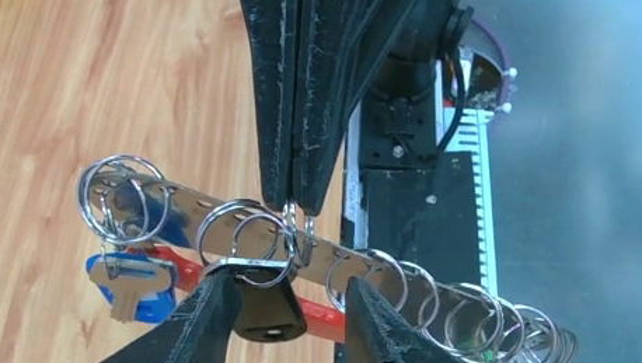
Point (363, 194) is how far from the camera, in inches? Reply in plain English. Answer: The z-distance from the camera to point (363, 194) is 21.6 in.
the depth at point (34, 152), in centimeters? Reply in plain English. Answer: The depth of point (34, 152) is 55.9 cm.
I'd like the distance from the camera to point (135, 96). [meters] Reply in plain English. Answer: Seen from the camera, point (135, 96) lies at a depth of 0.594 m.
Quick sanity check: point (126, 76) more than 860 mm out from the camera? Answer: no
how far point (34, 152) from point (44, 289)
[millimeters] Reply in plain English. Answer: Taking depth into account, point (34, 152) and point (44, 289) are 140 mm apart.
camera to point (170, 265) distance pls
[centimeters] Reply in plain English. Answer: The camera sees point (170, 265) at a depth of 15.4 cm.
